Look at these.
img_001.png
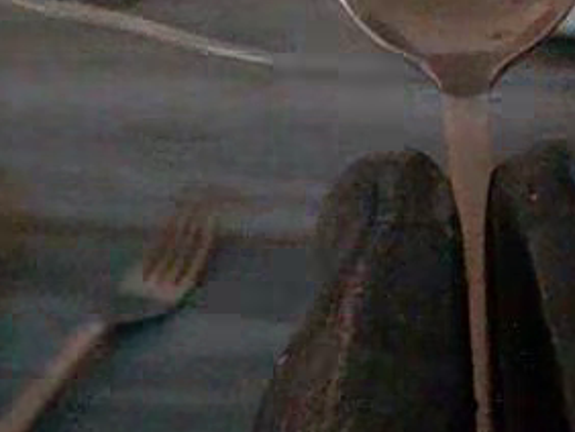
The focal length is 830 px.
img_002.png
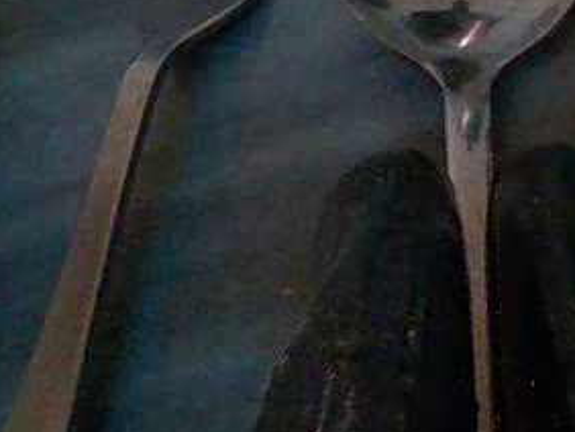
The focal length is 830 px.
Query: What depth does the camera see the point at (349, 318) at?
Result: Somewhere near 6.9cm.
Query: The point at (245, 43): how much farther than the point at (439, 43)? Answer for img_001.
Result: The point at (245, 43) is 32.9cm farther back.
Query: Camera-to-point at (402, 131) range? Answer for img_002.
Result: It's roughly 11.2cm from the lens.
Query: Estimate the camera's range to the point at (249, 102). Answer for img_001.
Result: 39.1cm or so.
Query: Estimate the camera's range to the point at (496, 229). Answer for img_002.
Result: Somewhere near 9.1cm.
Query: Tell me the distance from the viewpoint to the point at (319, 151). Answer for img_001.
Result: Depth: 34.3cm.
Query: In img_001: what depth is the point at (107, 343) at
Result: Close to 25.6cm.
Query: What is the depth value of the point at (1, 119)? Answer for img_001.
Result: 39.3cm or so.
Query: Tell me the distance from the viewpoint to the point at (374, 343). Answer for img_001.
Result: Close to 6.4cm.
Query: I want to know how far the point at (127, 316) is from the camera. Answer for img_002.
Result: I'd say 11.4cm.
